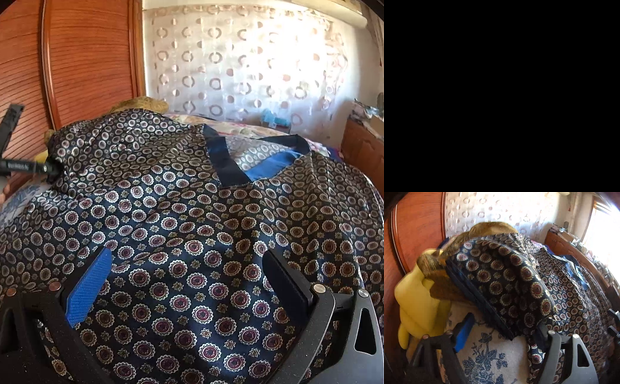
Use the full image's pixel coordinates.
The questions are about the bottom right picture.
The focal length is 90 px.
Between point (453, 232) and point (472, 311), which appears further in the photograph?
point (453, 232)

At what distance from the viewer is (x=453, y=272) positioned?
96 millimetres

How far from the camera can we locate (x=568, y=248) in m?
1.242

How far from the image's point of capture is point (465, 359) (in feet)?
0.251

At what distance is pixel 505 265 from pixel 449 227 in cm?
211.1

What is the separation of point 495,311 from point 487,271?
0.047m

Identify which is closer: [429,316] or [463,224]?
[429,316]

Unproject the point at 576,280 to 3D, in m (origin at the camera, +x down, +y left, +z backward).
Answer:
(-0.034, -0.252, -0.222)

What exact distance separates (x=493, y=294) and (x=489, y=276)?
21 mm

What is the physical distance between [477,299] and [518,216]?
6.767 feet

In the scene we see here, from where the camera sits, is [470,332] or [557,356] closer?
[557,356]

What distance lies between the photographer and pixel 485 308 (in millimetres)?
99

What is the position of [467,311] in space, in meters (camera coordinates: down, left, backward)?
(0.030, 0.047, -0.119)

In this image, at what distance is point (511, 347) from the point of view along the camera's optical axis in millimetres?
97

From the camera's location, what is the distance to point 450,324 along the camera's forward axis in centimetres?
10.1

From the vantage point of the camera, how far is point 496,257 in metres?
0.104

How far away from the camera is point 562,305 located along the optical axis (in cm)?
15.0
